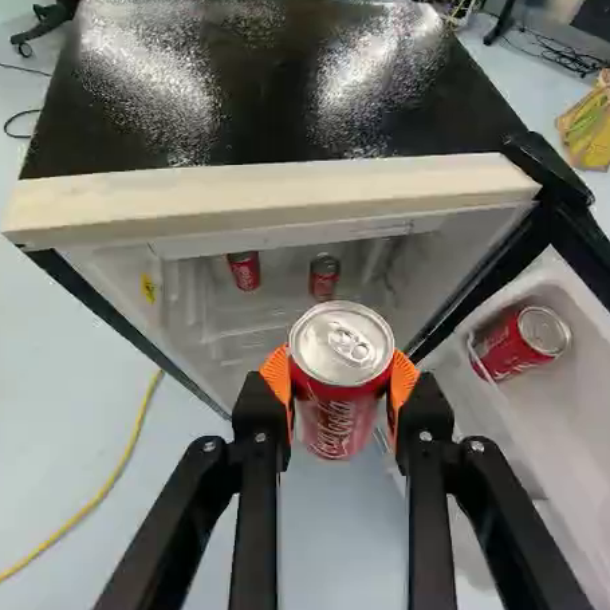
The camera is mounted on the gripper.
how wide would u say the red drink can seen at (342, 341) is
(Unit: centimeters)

5.0

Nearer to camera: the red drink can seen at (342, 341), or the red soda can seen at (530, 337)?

red drink can

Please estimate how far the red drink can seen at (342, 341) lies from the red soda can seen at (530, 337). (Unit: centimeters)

23.5

